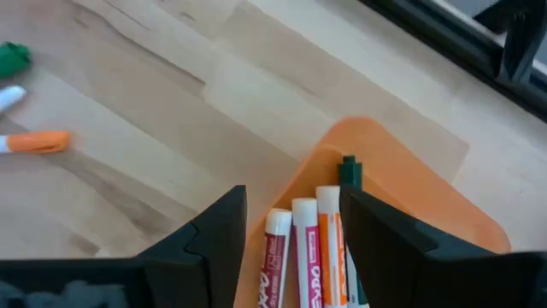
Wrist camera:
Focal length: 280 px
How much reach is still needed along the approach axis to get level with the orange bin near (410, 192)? 0.101 m
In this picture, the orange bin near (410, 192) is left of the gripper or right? right
